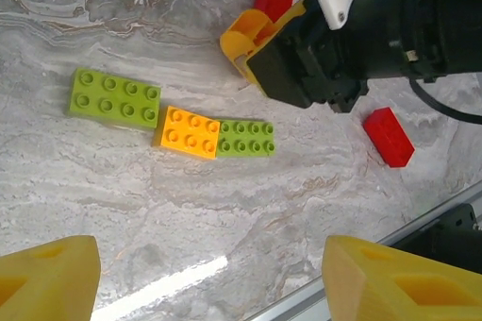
Is it false or true that the lime green brick at x=105, y=97 lies on the side of the orange-yellow brick at x=187, y=132 opposite the right? True
In a photo editor, should I drag the lime green brick at x=105, y=97 right or left to bring it horizontally closer to the orange-yellow brick at x=187, y=132? Right
